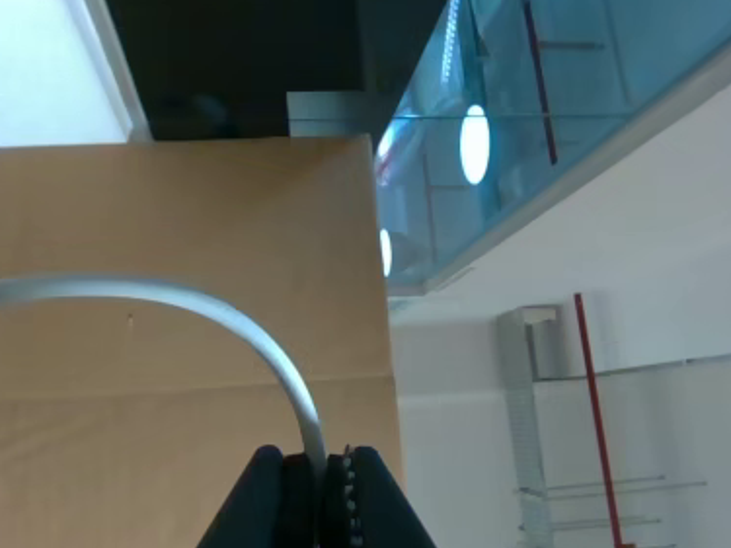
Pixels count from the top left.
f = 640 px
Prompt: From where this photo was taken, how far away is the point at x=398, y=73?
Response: 1.00 m.

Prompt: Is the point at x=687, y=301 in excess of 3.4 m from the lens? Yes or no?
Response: No.

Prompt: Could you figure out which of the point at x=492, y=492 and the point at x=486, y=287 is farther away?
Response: The point at x=492, y=492.

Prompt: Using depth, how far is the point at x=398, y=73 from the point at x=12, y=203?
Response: 0.65 m.

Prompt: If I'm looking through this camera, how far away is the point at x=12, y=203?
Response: 0.97 m.

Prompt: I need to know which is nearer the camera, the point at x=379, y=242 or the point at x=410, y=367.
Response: The point at x=379, y=242.

